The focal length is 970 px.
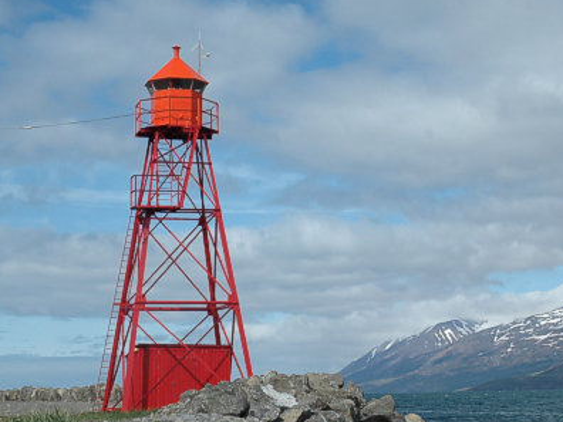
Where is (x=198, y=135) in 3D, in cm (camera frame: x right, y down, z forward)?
(-285, -257, 3314)

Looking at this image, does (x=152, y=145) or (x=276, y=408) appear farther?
(x=152, y=145)

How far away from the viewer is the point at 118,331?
1264 inches

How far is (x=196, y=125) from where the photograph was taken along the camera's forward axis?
108 feet

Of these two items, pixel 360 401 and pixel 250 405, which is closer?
pixel 250 405

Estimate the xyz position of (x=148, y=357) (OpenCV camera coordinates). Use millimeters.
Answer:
(-4441, 4891, 32114)

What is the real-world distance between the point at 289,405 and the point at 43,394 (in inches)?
1066

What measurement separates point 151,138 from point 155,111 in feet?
3.11

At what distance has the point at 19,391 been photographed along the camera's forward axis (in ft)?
166

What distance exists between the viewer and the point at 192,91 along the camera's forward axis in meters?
33.4

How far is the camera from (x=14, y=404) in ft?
133

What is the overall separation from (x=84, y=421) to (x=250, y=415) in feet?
18.7

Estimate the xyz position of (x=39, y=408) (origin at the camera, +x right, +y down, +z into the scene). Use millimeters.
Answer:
(-9125, 7439, 35996)

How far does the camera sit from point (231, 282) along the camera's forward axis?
107 ft

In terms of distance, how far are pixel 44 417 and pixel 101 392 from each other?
27040 mm

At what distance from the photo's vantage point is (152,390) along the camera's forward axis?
32.1 m

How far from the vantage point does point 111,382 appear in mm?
33313

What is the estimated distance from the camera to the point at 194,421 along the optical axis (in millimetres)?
23891

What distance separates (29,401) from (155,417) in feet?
79.2

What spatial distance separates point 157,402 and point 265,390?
5.68 meters
